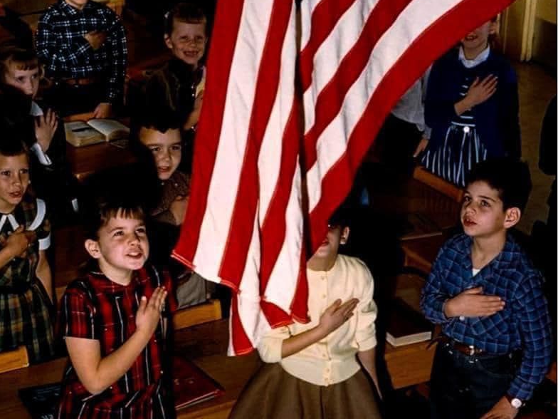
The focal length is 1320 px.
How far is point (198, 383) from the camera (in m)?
3.906
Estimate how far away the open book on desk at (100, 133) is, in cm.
547.3
